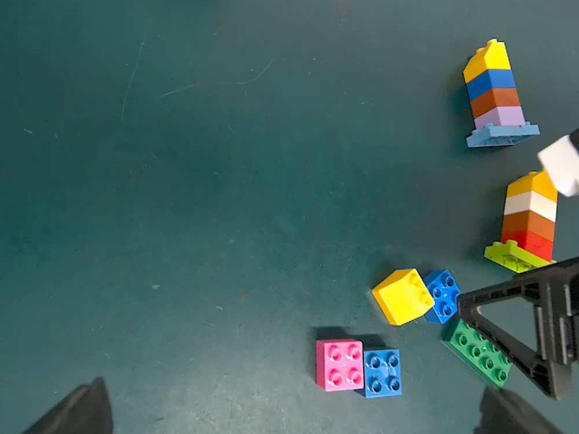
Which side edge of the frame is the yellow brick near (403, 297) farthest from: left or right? left
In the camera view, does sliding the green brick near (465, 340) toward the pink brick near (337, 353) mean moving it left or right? left
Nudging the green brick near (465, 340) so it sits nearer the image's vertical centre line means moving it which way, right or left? left
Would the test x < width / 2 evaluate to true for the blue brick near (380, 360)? no
